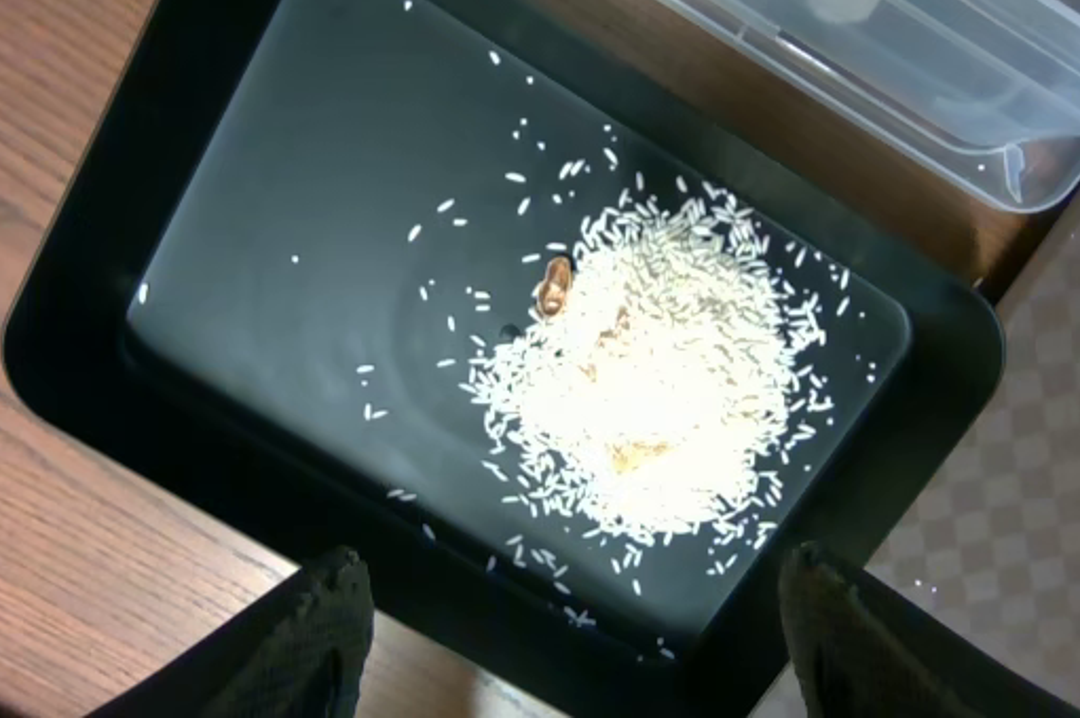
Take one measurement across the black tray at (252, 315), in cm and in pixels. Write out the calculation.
Real span ~ 27.3 cm
Opposite edges: (110, 110), (871, 547)
Apparent span = sqrt((871 - 110)**2 + (547 - 110)**2) = 878 px
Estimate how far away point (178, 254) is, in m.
0.245
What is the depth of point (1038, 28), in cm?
13.5
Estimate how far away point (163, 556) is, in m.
0.267
